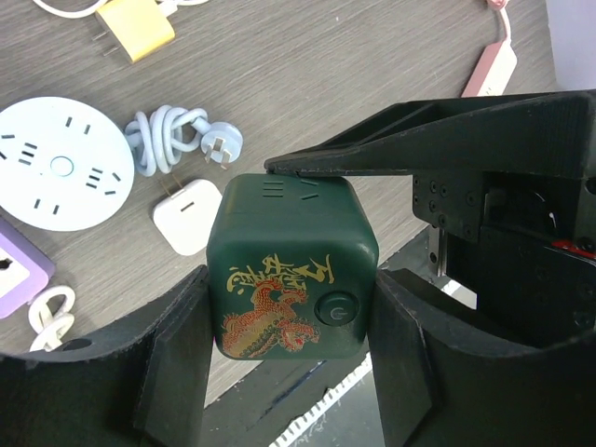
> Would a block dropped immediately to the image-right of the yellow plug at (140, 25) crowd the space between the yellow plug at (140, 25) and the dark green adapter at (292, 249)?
yes
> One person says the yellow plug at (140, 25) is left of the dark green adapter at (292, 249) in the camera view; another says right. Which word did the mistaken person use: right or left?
right
